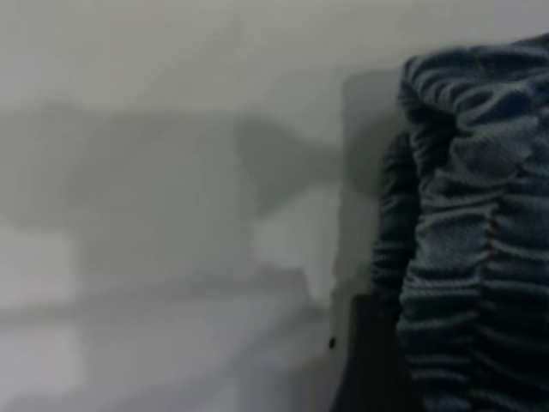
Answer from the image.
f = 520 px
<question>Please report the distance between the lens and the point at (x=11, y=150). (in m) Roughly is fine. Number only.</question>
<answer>0.14</answer>
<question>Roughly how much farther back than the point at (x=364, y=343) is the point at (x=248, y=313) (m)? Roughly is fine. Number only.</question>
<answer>0.04</answer>
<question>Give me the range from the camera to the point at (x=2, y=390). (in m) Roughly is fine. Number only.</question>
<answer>0.13</answer>
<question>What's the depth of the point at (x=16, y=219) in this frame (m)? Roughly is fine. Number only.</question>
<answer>0.14</answer>
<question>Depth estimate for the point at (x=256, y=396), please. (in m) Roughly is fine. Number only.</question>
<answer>0.14</answer>
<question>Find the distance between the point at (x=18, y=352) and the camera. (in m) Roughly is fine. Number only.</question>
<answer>0.13</answer>
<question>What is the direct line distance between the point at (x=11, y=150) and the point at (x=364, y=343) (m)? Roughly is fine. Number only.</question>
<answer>0.10</answer>
